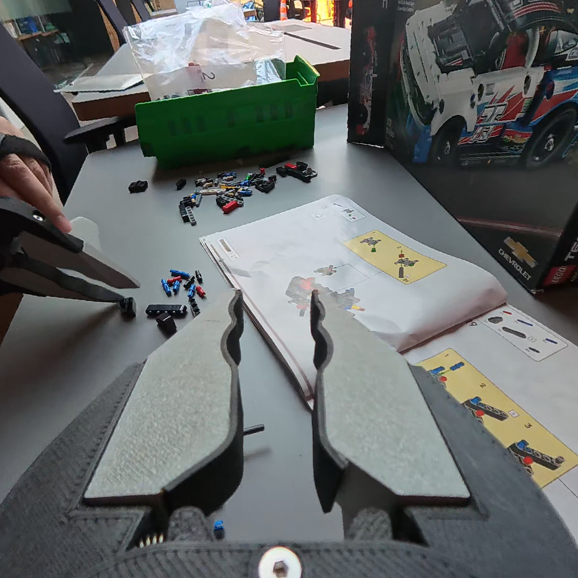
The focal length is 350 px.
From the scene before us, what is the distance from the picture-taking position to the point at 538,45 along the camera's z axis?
29.0 centimetres

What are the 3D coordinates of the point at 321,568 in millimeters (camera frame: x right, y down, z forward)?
(5, 40, 46)

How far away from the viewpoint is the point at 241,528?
0.184 m

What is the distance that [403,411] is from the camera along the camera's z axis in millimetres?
79

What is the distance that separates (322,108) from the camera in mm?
837

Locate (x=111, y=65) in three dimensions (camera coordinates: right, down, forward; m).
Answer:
(-0.527, -0.647, 1.117)

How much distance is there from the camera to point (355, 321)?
0.372 feet

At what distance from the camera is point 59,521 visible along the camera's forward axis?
5.4 cm

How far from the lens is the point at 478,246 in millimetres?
375

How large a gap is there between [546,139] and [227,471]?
1.096 feet

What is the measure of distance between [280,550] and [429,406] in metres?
0.048

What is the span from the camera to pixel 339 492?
0.069m

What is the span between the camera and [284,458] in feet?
0.703

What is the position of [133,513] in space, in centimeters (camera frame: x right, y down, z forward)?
(-2.7, 3.9, 5.6)

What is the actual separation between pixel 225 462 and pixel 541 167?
0.332 m
